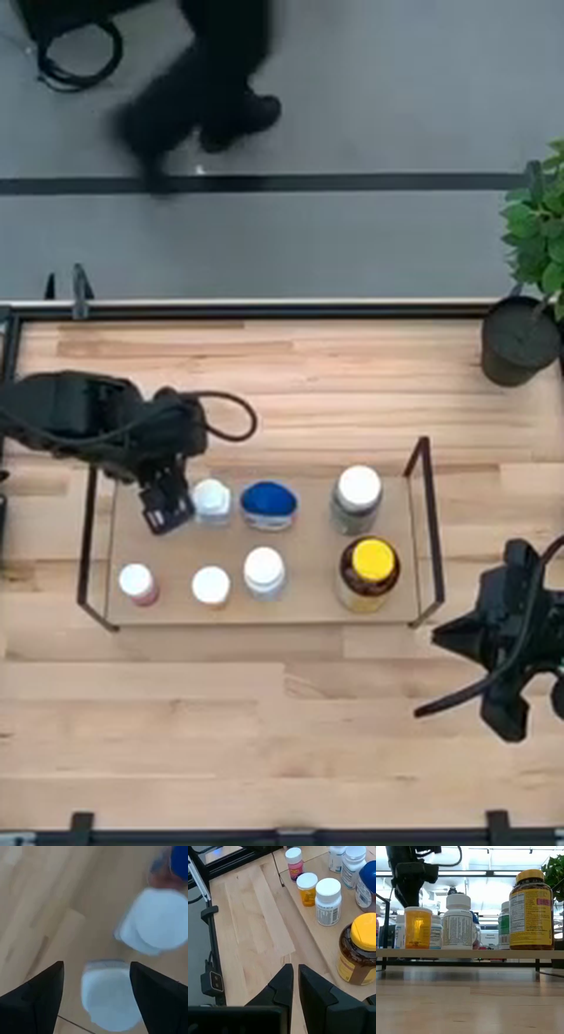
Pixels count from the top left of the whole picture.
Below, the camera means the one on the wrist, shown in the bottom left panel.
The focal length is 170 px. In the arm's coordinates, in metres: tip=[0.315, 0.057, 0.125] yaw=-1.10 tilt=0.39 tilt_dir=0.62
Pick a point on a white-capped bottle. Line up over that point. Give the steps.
White-capped bottle: at (105, 997)
Going straight down, the gripper lands at: (97, 960)
Error right in the picture ~ 0.004 m
Error up in the picture ~ -0.019 m
Picture right, in the arm's axes = (cos(yaw), sin(yaw)) = (cos(-1.10), sin(-1.10)) = (0.454, -0.891)
Picture up, in the arm's axes = (-sin(yaw), cos(yaw)) = (0.891, 0.454)
Move = error right * picture right + error up * picture up = 0.004 * (0.454, -0.891) + (-0.019) * (0.891, 0.454) = (-0.015, -0.012) m
Goal = tip + move = (0.315, 0.057) + (-0.015, -0.012) = (0.300, 0.045) m
Length of the move = sqrt((-0.015)**2 + (-0.012)**2) = 0.019 m
Lined up to begin with (within 0.02 m)? 0.019 < 0.02, so yes
